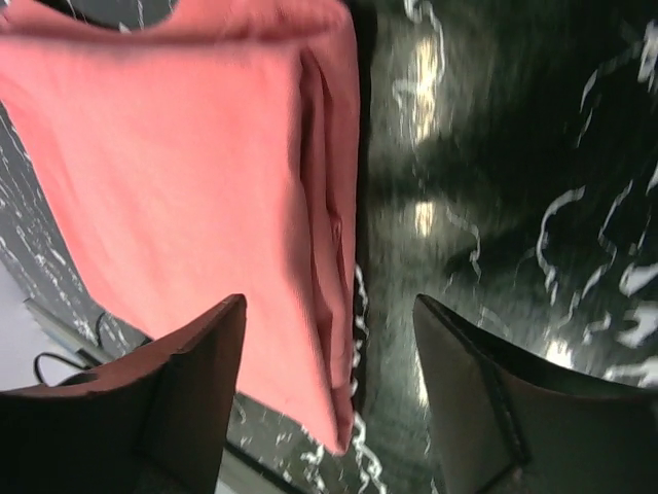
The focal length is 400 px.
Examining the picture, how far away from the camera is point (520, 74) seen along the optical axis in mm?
103

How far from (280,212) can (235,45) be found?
2.35 inches

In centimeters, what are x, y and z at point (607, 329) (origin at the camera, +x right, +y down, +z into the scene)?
(8.6, 2.5, 12.6)

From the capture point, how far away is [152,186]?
0.196 meters

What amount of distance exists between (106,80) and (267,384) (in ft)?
0.579

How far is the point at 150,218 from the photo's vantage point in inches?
8.49

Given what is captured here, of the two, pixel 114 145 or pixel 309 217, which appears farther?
pixel 114 145

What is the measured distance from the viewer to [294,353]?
195 millimetres

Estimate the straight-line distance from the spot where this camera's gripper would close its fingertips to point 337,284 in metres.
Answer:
0.019

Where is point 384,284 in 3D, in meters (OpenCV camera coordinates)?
(0.022, 0.014, 0.173)

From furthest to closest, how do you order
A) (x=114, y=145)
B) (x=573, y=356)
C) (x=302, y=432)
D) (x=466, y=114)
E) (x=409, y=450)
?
(x=302, y=432) → (x=409, y=450) → (x=114, y=145) → (x=573, y=356) → (x=466, y=114)

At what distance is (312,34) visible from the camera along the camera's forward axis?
0.118m

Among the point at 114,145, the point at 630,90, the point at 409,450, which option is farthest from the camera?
the point at 409,450

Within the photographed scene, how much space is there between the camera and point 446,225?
140mm

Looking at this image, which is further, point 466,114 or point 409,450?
point 409,450

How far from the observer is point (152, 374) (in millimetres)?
78

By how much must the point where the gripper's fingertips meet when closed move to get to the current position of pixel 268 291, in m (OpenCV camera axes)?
(-0.028, -0.001, 0.036)

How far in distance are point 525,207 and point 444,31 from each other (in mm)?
55

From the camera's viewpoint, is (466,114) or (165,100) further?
(165,100)

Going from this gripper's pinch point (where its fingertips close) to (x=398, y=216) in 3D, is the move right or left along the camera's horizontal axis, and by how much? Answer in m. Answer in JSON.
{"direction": "right", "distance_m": 0.026}

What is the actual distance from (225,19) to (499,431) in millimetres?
145

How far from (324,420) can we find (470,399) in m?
0.146

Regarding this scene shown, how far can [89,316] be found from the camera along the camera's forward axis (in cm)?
51.5

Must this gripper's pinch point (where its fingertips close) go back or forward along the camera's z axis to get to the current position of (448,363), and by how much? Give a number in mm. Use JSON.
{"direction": "back", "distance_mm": 42}

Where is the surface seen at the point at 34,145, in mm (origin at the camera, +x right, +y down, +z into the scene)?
(-193, -68, 258)

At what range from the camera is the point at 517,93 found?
0.106m

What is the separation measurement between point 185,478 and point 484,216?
0.111 meters
